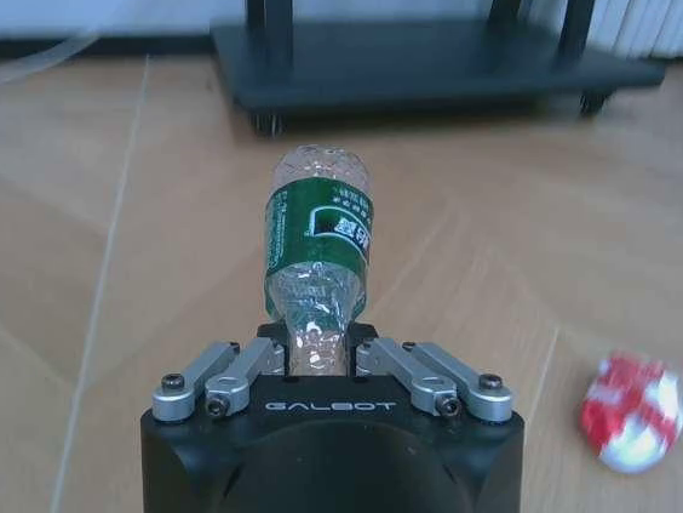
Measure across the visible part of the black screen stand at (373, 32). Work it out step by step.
Actual span ≈ 63.8 cm
Opposite edges: (212, 32), (586, 32)
Span in the image = 586 − 212 = 374 px
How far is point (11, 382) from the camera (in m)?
0.33
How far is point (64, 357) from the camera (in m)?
0.35
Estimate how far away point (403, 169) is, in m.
0.60
